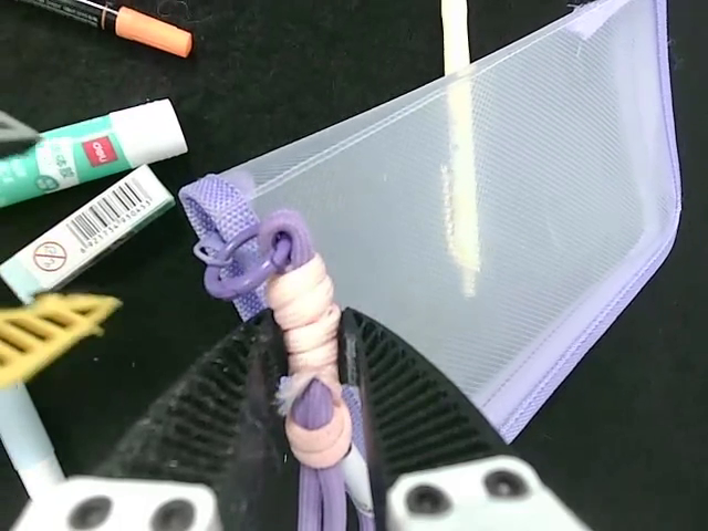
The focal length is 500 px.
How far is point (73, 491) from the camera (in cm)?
7.3
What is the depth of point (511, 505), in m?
0.074
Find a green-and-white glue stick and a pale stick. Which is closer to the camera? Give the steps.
Green-and-white glue stick: pixel (87, 155), depth ≈ 17.1 cm
Pale stick: pixel (454, 45), depth ≈ 22.7 cm
Depths: 17.1 < 22.7
Closer: green-and-white glue stick
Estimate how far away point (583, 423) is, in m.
0.231
